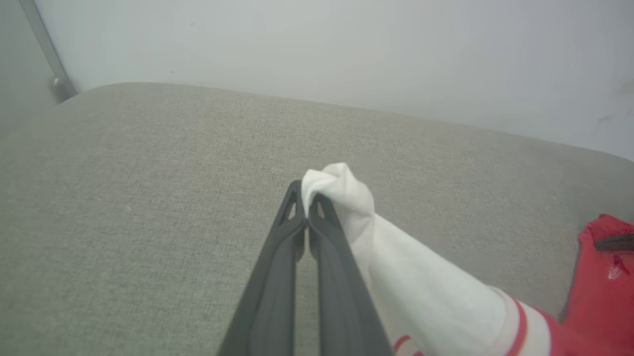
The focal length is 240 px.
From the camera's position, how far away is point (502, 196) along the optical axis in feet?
0.87

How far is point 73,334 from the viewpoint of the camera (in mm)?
128

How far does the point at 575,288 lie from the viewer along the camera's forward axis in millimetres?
189

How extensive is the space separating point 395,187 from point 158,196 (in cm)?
21.9

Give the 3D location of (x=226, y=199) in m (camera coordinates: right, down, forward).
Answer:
(-0.076, 0.025, 0.208)

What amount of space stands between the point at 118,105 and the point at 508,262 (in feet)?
1.53

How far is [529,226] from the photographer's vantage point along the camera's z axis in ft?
0.77

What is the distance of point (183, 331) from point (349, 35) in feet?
1.77

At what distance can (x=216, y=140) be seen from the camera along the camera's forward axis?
0.27 m

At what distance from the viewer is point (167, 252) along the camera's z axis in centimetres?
16.9

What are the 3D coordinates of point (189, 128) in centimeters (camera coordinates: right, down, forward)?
(-14.6, -5.0, 28.1)

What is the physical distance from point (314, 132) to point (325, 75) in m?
0.30

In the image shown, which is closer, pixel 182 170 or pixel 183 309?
pixel 183 309

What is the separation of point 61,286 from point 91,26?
2.015 ft

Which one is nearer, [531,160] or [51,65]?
[531,160]

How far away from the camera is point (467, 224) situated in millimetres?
225

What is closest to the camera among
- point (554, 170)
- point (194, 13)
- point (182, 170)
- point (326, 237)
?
point (326, 237)

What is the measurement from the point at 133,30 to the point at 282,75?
0.33 metres

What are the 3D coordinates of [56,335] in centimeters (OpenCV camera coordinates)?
(-14.6, 9.4, 12.6)

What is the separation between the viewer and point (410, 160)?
291 mm

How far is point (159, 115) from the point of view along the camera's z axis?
0.978 ft

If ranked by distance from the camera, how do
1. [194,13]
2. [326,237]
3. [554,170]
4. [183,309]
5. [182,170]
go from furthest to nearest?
[194,13]
[554,170]
[182,170]
[183,309]
[326,237]

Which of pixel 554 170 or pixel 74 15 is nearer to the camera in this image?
pixel 554 170
